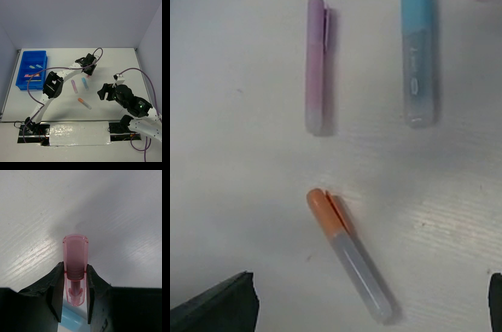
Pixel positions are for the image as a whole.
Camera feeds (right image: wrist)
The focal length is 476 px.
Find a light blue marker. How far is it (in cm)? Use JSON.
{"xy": [416, 53], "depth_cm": 36.4}
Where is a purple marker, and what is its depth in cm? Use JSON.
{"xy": [315, 65], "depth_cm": 39.5}
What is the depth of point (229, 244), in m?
0.421
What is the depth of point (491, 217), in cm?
34.0
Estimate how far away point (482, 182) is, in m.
0.346
